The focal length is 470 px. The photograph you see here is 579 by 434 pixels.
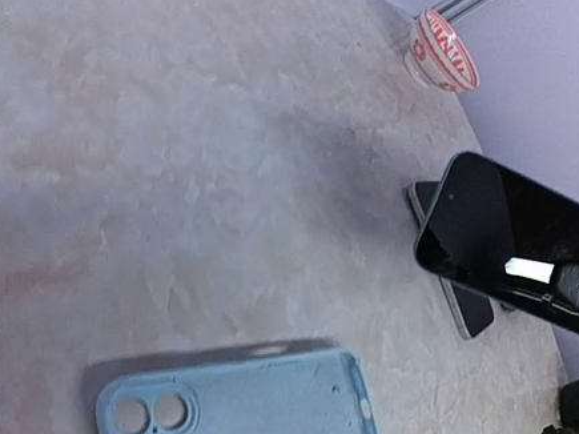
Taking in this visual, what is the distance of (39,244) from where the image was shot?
0.172 metres

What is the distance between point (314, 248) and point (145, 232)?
11.3 centimetres

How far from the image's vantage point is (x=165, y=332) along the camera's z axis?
0.197 m

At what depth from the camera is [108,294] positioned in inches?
7.29

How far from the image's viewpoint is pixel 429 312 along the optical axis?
13.85 inches

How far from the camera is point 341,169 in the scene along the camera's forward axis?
0.345 meters

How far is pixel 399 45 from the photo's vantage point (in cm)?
56.0

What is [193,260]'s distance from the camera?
0.732 ft

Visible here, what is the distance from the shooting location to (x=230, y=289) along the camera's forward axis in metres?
0.232

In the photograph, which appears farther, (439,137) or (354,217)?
(439,137)

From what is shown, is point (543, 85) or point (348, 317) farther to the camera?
point (543, 85)

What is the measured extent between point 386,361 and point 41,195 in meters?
0.225

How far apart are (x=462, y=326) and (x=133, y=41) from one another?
32.7 cm

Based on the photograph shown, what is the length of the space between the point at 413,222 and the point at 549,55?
452 mm

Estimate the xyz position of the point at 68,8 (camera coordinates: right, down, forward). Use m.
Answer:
(-0.124, -0.115, 0.225)

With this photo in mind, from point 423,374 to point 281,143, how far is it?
190 mm

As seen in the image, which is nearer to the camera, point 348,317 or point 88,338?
point 88,338

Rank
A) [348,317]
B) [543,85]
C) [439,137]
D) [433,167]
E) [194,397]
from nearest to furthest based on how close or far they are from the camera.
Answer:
[194,397] → [348,317] → [433,167] → [439,137] → [543,85]

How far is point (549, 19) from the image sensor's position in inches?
24.14

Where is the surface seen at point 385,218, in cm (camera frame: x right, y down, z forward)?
(7.4, 0.1, 36.0)

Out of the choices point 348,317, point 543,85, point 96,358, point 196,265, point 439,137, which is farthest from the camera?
point 543,85

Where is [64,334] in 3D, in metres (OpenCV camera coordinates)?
(-0.088, 0.044, 0.165)

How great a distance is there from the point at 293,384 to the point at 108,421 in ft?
0.332
